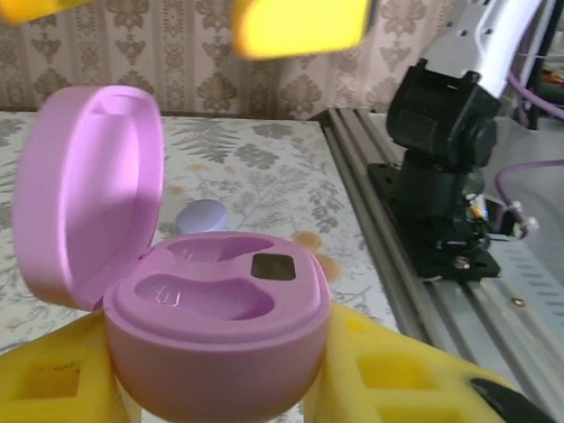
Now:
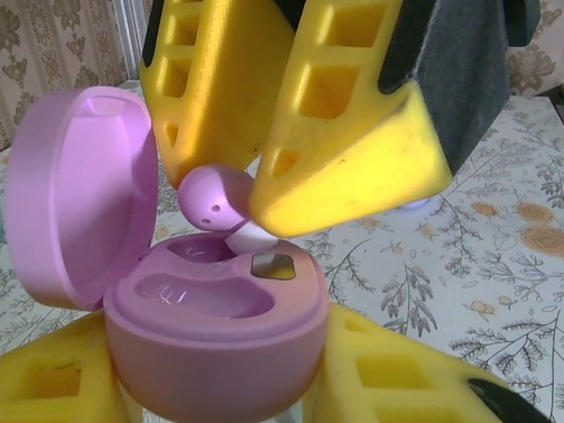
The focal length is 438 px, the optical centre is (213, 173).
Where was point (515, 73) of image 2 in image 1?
[292, 99]
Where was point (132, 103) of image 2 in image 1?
moved
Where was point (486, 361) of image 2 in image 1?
hidden
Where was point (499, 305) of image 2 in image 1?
hidden
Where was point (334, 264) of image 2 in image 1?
hidden
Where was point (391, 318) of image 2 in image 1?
hidden
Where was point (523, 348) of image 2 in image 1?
hidden
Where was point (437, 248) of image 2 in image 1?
hidden
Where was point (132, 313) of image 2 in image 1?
on the gripper
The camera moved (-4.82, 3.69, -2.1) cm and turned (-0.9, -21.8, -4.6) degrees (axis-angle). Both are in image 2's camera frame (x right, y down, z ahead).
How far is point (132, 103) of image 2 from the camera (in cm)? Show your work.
Same point in image 1: it moved, so can't triangulate
Depth by eye ~ 9.2 cm
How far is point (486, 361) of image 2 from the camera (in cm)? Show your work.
Same point in image 1: hidden, so can't triangulate
Depth by eye ~ 26.5 cm
